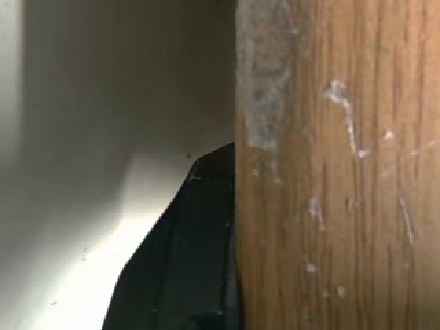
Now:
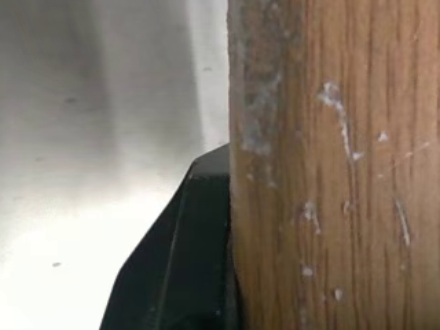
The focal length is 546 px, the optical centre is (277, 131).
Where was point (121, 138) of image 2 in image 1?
hidden
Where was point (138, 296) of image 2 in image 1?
on the gripper
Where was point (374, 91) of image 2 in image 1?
moved
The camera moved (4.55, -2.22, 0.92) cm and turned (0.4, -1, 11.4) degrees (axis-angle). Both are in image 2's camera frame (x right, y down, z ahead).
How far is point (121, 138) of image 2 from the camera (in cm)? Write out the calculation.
Match in image 1: hidden, so can't triangulate
Depth ≈ 16.3 cm
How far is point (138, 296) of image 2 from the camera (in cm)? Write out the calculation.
Match in image 1: it moves with the camera, so can't triangulate
Depth ≈ 6.2 cm
